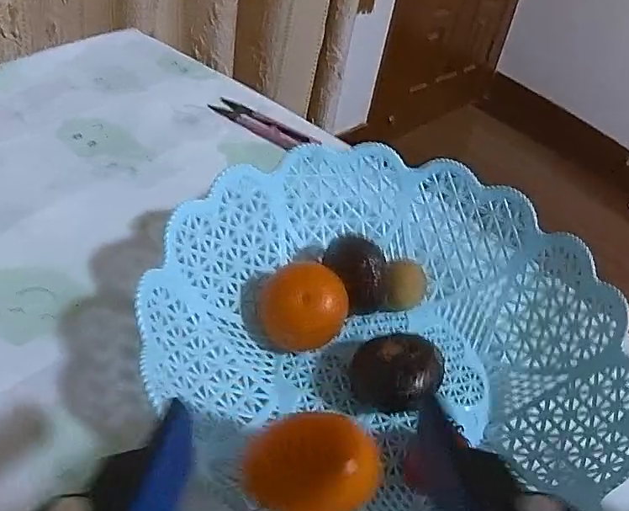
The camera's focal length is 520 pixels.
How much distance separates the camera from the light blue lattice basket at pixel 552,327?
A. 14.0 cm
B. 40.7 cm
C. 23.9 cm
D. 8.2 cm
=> C
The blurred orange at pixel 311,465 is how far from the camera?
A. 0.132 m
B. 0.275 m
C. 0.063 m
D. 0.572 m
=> A
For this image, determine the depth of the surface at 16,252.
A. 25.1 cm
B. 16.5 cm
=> A
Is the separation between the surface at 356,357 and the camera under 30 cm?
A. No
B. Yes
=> B
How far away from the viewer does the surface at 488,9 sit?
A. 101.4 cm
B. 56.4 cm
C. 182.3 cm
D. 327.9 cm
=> C
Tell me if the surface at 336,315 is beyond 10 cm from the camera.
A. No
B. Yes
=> B
